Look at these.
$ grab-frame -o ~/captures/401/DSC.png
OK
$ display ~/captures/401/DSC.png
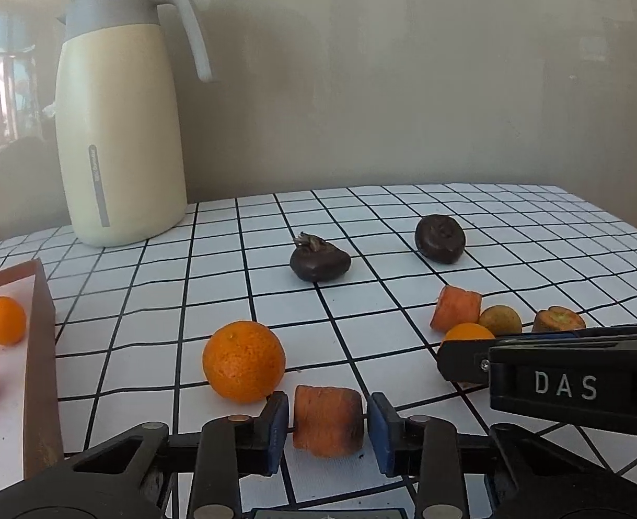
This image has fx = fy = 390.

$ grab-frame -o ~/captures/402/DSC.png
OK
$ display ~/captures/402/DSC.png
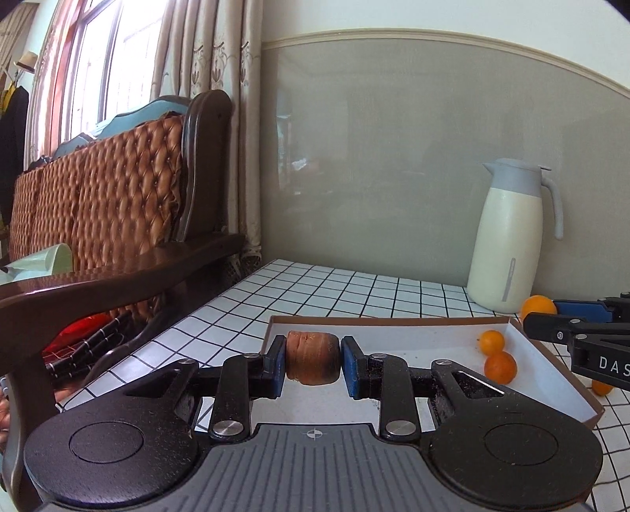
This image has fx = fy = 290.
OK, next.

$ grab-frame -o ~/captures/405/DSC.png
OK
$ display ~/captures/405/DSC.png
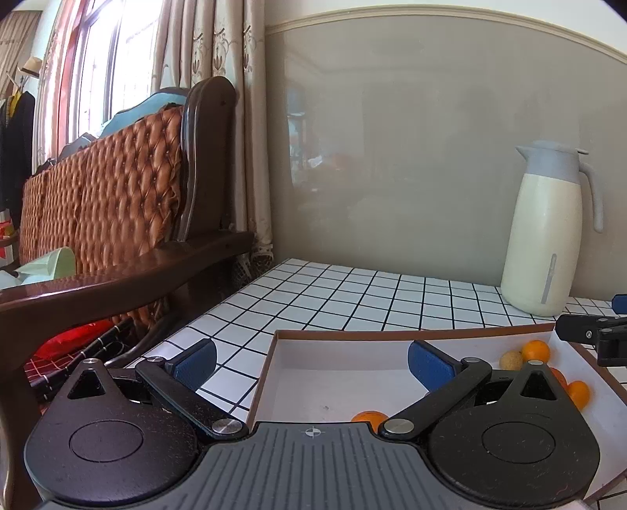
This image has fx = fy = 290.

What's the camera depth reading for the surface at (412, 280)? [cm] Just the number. 52.2
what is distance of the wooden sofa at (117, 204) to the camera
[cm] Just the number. 55.8
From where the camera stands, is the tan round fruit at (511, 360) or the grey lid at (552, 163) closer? tan round fruit
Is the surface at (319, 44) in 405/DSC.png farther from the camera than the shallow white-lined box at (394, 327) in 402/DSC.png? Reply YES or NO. YES.
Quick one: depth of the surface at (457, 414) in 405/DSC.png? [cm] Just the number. 6.1
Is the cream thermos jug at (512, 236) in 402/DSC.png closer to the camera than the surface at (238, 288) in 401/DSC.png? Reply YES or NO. NO.
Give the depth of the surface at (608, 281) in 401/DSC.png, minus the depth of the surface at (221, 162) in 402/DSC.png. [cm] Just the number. -33.4
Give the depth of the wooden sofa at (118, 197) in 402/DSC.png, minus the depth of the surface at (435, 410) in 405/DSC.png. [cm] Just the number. 52.8
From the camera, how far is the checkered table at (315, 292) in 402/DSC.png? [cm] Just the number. 53.1
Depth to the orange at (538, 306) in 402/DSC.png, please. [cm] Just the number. 17.0
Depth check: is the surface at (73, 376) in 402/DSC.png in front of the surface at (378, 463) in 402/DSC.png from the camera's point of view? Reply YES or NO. NO.
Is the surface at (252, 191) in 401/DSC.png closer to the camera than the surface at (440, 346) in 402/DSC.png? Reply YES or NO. NO.
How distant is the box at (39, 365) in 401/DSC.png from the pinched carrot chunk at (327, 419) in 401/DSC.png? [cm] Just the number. 14.9
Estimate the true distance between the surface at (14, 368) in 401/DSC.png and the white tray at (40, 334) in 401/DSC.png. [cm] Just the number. 4.7
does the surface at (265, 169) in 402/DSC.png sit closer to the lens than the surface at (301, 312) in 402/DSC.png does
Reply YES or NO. NO.
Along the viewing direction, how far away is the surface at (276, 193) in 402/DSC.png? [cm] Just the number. 69.5
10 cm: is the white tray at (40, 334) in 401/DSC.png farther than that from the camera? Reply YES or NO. YES.
